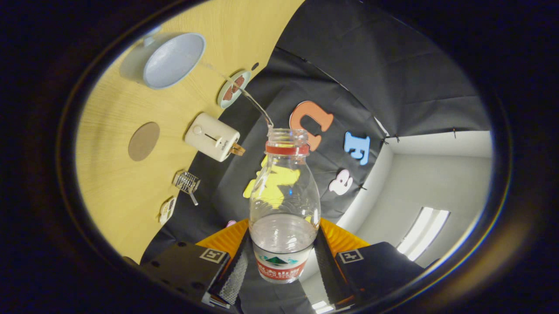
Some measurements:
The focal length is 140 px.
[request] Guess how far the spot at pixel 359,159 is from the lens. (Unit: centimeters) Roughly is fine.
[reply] The camera is 120 cm from the spot at pixel 359,159.
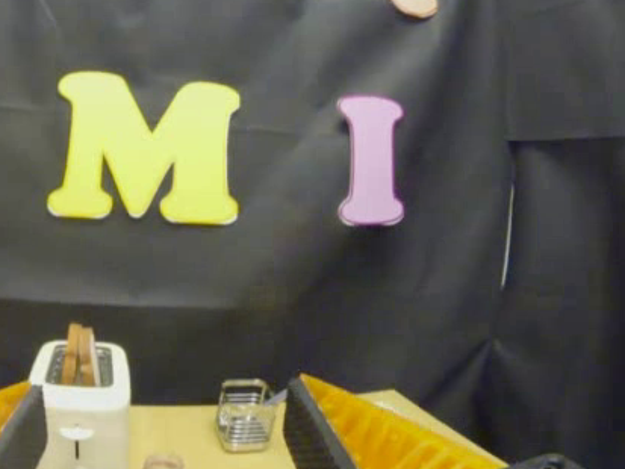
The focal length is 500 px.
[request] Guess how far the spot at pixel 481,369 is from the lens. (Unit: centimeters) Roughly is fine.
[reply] The camera is 126 cm from the spot at pixel 481,369.
